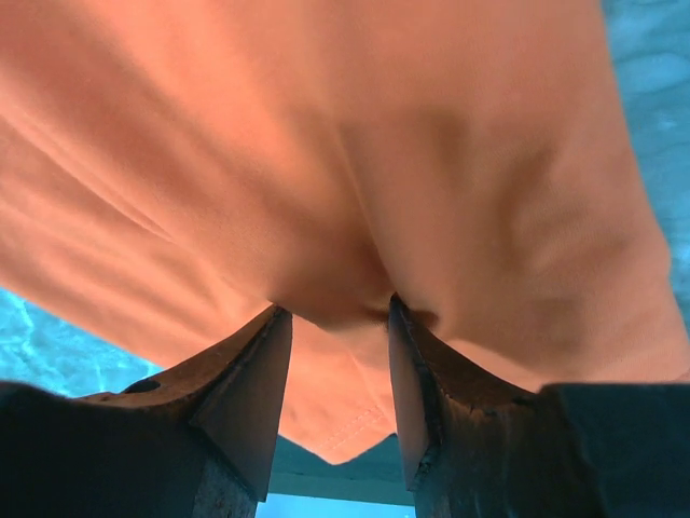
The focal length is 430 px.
Operator: Work out how far the spot at pixel (92, 33) is from the camera's viewpoint. Reply in plain English.
Robot: Measured from the camera, the spot at pixel (92, 33) is 0.099 m away.
Operator: Work out how far the spot at pixel (579, 100) is from the camera's viewpoint. Reply in plain English.
Robot: Measured from the camera, the spot at pixel (579, 100) is 0.092 m away.
Operator: Work out how far the spot at pixel (557, 249) is from the camera's viewpoint. Reply in plain English.
Robot: Measured from the camera, the spot at pixel (557, 249) is 0.116 m away.
Operator: Work out how far the spot at pixel (642, 373) is from the camera's viewpoint. Reply in plain English.
Robot: Measured from the camera, the spot at pixel (642, 373) is 0.139 m away.
Operator: Work out how far the spot at pixel (207, 311) is from the camera's viewpoint. Reply in plain English.
Robot: Measured from the camera, the spot at pixel (207, 311) is 0.154 m away.
Operator: Work out how far the spot at pixel (31, 245) is from the camera's viewpoint. Reply in plain English.
Robot: Measured from the camera, the spot at pixel (31, 245) is 0.142 m away.
Operator: Could you estimate how far the spot at pixel (49, 460) is from the camera? Reply in plain English.
Robot: The spot at pixel (49, 460) lies at roughly 0.038 m from the camera.
